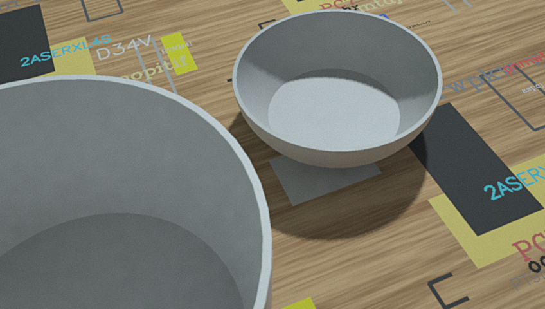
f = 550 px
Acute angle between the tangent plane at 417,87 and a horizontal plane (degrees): 58
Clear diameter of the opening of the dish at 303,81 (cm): 9
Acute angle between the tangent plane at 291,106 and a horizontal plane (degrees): 0
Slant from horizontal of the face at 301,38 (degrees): 66
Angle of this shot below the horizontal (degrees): 50
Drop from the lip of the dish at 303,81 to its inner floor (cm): 3
